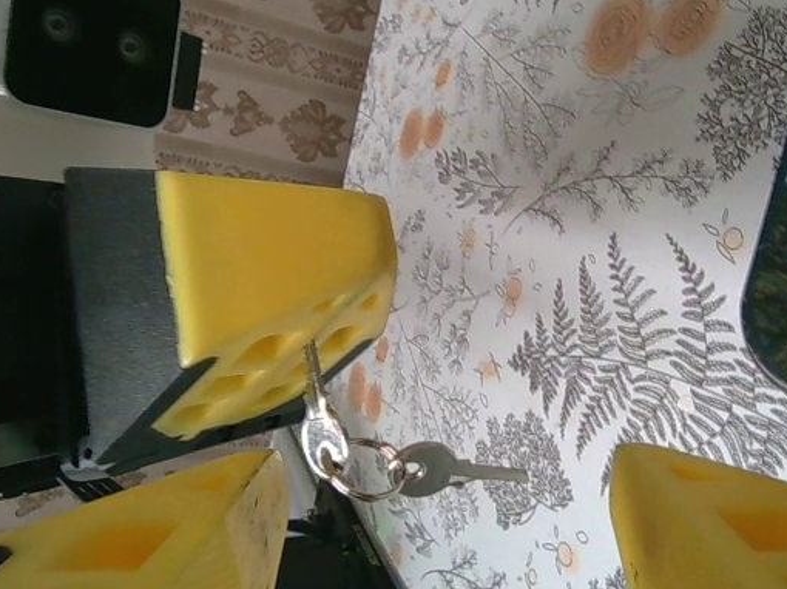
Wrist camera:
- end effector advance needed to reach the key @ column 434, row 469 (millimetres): 20
